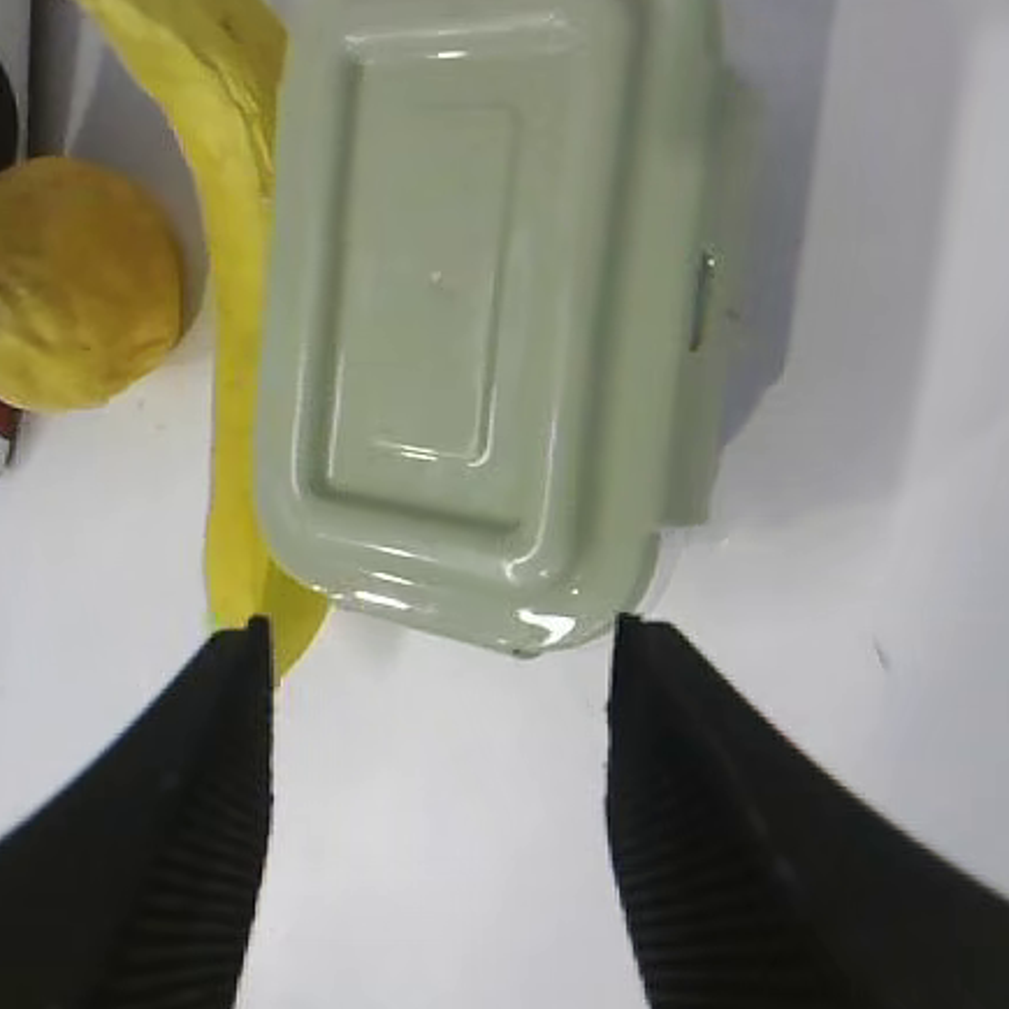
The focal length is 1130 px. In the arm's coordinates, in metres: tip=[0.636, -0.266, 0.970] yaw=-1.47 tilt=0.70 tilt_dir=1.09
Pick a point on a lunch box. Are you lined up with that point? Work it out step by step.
Lunch box: at (485, 295)
Spot straight below the gripper: (830, 537)
Offset right in the image ≈ -0.050 m
Offset up in the image ≈ 0.050 m
Image right, in the arm's axes = (cos(yaw), sin(yaw)) = (cos(-1.47), sin(-1.47)) = (0.101, -0.995)
Image up, in the arm's axes = (-sin(yaw), cos(yaw)) = (0.995, 0.101)
Move = offset right × image right + offset up × image up = -0.050 × (0.101, -0.995) + 0.050 × (0.995, 0.101) = (0.045, 0.055) m
New position = tip + move = (0.636, -0.266) + (0.045, 0.055) = (0.681, -0.211) m
Length of the move = √(0.045² + 0.055²) = 0.071 m
Lined up (within 0.02 m)? 0.071 ≥ 0.02, so no
